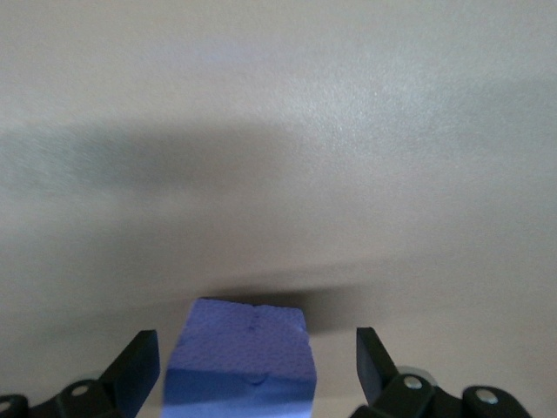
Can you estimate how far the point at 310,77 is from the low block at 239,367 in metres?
0.13 m
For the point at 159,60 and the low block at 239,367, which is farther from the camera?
the point at 159,60
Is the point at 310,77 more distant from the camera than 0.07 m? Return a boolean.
true
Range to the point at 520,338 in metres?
0.20 m
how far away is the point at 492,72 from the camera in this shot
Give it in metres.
0.16 m
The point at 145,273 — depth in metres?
0.17 m
